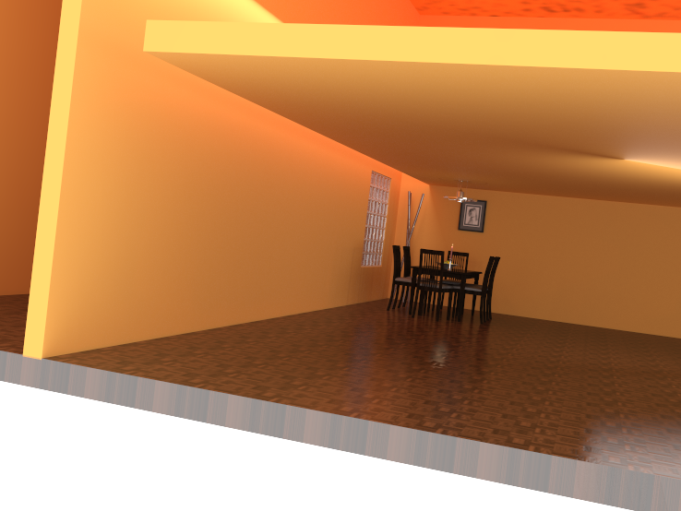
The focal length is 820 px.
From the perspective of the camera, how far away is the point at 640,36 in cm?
357

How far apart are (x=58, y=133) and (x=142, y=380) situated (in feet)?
4.71

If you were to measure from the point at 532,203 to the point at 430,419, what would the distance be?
25.8ft

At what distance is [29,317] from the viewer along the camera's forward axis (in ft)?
14.7

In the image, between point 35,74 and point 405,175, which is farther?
point 405,175

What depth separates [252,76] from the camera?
4684 millimetres

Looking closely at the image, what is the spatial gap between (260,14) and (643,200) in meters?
6.06

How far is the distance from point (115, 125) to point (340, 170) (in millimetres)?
4562

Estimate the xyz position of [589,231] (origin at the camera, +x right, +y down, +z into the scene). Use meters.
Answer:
(3.39, -0.34, 11.29)

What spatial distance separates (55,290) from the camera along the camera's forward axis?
4503 mm

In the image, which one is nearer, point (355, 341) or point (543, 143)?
point (543, 143)

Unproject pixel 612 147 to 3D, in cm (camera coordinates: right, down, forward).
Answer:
(197, -79, 601)

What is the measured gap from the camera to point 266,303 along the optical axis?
7.53 m

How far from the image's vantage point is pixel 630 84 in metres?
3.86

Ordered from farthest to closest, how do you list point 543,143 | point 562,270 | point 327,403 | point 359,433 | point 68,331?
1. point 562,270
2. point 543,143
3. point 68,331
4. point 327,403
5. point 359,433

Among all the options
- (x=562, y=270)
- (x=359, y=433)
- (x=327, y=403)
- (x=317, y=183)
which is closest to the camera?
(x=359, y=433)

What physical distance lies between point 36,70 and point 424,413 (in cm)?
489

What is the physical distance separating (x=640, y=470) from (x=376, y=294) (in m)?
7.86

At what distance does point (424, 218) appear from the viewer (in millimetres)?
11949

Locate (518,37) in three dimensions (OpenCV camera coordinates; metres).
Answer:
(0.81, -0.99, 3.72)

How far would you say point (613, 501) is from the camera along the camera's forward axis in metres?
3.60

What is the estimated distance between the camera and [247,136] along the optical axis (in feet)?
22.0

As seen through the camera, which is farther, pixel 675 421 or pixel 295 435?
pixel 675 421
